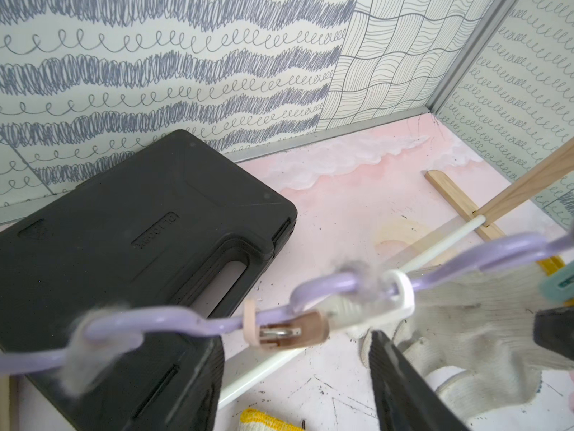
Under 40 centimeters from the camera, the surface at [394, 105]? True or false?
False
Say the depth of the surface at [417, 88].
Estimated at 55.7 centimeters.
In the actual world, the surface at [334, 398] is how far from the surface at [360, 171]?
~31.5 centimeters
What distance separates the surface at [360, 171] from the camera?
Estimated at 42.4 centimeters.
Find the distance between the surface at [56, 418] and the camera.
Close to 20.0 centimeters.
